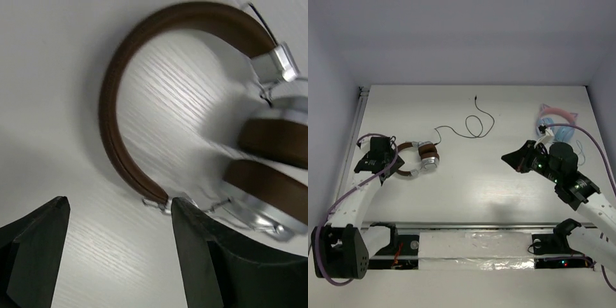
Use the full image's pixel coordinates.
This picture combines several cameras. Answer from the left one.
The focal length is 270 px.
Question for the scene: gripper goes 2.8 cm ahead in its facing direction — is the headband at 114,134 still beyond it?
yes
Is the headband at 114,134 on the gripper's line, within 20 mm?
yes
